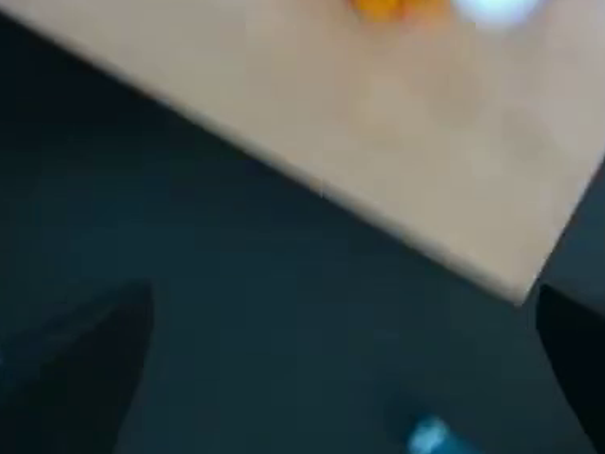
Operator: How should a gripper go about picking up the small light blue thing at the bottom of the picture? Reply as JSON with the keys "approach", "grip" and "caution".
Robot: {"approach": "Move closer and get a sharper view first, then come down from above.", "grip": "Close the jaws gently on its sides.", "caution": "It is blurry and partly cut off by the frame, so its shape and material are unclear; start with light force."}
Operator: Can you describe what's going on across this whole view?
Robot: A pale, wood-coloured flat surface with a corner pointing down and to the right fills the upper part of the view, with blurry orange and white things on it at the top edge. Below it is a dark blue-grey area with a small light blue thing near the bottom. Dark shapes that are probably the gripper's fingers come in from the lower left and right, and the whole picture is blurred.
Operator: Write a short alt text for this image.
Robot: Blurry view of the corner of a pale tan surface over a dark background, with dark gripper fingers at the sides.
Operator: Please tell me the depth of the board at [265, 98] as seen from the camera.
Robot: 8.2 in
